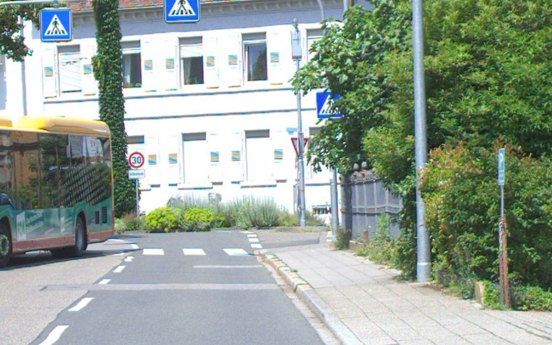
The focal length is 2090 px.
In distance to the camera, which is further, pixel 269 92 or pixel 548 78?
pixel 269 92

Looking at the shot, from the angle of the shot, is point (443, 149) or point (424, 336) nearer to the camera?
point (424, 336)

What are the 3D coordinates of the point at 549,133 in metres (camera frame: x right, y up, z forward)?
(3.63, 0.50, 27.84)

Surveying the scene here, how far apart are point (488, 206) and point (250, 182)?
54.1 m

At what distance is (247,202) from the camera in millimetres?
72814

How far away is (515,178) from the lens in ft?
77.6

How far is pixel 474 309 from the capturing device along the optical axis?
23380mm

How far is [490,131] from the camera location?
79.8ft

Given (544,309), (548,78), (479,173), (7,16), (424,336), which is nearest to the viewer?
(424,336)

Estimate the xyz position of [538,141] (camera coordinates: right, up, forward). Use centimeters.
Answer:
(348, 41, 2782)

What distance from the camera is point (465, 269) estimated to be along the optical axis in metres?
27.6

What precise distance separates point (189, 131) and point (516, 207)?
5570 centimetres

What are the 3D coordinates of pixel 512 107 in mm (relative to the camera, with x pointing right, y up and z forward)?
(3114, 850, 27602)

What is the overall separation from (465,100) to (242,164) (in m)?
50.2

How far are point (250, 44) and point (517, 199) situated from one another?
5506 cm

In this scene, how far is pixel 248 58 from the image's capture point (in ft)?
257

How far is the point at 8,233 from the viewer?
40.6 m

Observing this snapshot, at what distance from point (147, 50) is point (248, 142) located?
18.1ft

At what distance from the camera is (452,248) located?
1105 inches

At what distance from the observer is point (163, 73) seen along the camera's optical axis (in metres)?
79.5

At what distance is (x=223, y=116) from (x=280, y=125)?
235 centimetres

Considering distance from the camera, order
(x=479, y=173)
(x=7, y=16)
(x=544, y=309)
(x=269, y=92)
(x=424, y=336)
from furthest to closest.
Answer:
(x=269, y=92)
(x=7, y=16)
(x=479, y=173)
(x=544, y=309)
(x=424, y=336)

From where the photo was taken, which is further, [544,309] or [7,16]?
[7,16]
